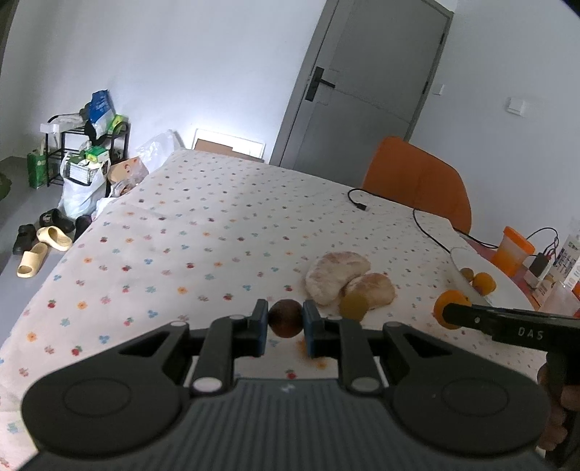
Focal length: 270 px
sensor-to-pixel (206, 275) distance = 22.4 cm.
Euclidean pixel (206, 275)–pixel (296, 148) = 160.0 cm.
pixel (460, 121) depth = 121.8 cm.
